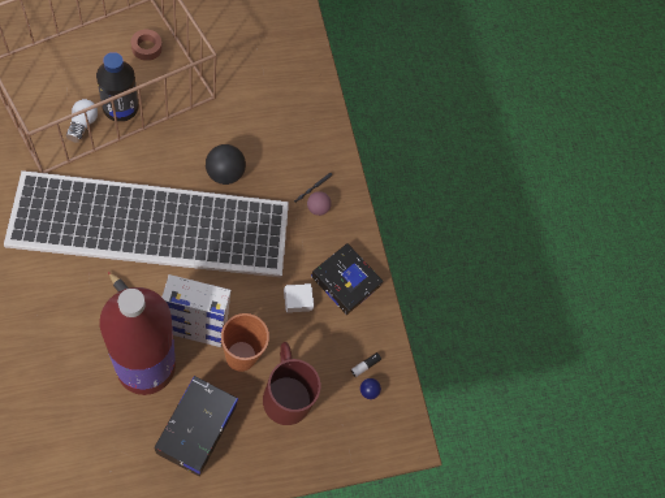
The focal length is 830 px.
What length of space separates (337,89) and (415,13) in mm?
971

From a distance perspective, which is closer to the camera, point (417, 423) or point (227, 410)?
point (227, 410)

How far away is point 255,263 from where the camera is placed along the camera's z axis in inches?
51.56

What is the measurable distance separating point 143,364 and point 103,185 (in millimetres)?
383

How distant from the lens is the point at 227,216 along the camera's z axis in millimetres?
1332

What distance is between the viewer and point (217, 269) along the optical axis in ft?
4.290

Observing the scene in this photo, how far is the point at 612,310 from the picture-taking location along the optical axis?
2079 mm

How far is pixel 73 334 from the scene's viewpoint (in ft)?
4.073

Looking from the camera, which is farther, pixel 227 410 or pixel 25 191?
pixel 25 191

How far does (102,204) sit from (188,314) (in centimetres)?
28.4

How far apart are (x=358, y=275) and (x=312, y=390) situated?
20.6 centimetres

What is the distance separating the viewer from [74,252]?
1.277m

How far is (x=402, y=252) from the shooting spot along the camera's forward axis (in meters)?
2.052

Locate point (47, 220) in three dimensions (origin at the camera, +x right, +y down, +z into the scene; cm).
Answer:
(-44.8, -4.5, 128.5)

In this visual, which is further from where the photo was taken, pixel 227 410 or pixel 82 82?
pixel 82 82

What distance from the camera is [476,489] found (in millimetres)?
1864

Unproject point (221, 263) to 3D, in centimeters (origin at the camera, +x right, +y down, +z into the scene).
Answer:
(-17.5, 2.3, 130.4)
